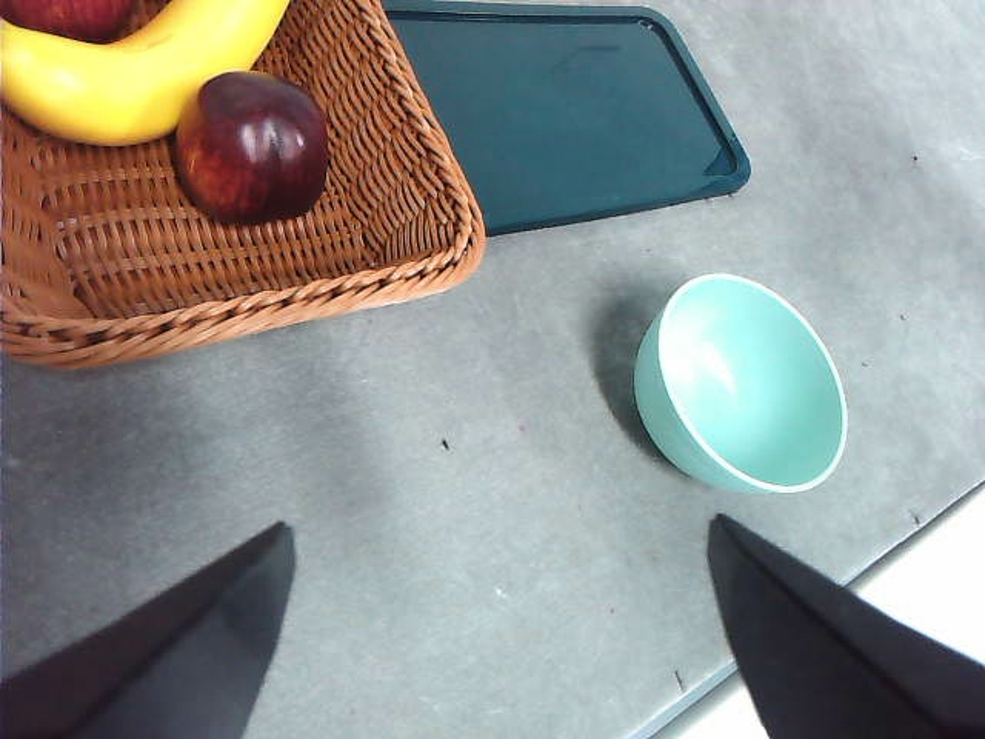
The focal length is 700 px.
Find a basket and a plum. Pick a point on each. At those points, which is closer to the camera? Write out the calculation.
Basket: at (417, 231), depth: about 32.6 cm
Plum: at (250, 147), depth: about 27.6 cm
Depths: 27.6 < 32.6
Closer to the camera: plum
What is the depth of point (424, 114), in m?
0.33
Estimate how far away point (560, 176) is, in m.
0.43
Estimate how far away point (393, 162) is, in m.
0.33
